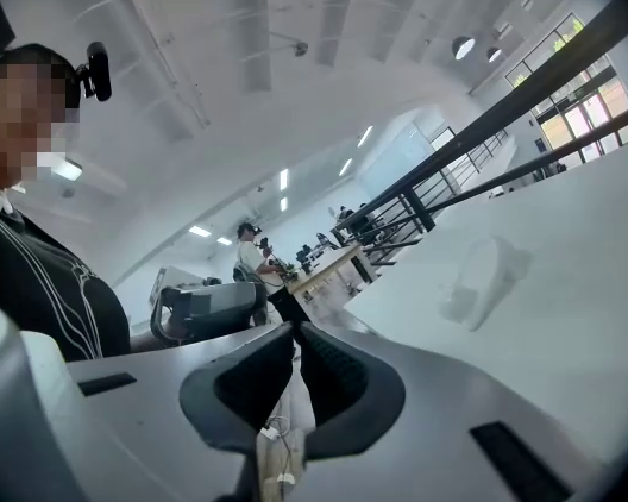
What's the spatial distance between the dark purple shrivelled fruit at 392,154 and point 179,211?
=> no dark purple shrivelled fruit in view
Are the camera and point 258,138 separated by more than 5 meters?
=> no
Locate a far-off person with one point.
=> 253,255
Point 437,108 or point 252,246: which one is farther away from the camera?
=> point 437,108
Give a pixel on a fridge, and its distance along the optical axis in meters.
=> not in frame
